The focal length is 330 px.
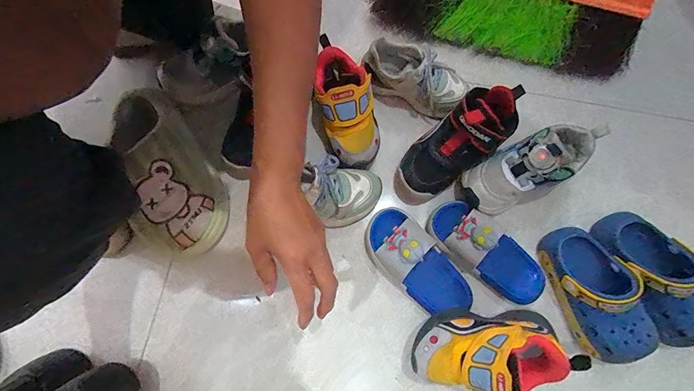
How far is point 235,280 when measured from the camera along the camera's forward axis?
18.25 inches

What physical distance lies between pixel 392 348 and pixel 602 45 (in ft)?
1.718

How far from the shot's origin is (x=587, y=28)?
0.462m

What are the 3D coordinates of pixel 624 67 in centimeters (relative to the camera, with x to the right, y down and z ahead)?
(40.3, -18.6, 48.4)

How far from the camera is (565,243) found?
17.68 inches

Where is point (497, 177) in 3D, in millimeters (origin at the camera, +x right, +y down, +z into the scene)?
(207, -25, 460)

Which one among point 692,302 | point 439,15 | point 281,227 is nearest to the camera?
point 281,227

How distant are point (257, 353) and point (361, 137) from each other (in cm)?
32.6

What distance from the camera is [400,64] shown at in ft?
1.723

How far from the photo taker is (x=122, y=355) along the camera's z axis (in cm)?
44.6

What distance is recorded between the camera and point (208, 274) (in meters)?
0.463

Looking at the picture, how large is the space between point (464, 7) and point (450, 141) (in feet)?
0.716

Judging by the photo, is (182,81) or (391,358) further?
(182,81)

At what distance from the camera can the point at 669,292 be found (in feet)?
1.329

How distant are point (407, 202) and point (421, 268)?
0.326ft

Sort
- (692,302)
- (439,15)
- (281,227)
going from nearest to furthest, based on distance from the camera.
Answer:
(281,227) → (692,302) → (439,15)

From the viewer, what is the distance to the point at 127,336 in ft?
1.482

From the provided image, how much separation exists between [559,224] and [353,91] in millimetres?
348

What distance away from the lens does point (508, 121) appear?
419 millimetres

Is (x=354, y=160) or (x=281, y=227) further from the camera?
(x=354, y=160)

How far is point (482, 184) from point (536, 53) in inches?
10.18

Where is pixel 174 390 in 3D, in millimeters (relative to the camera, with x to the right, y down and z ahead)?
(-228, 257, 440)
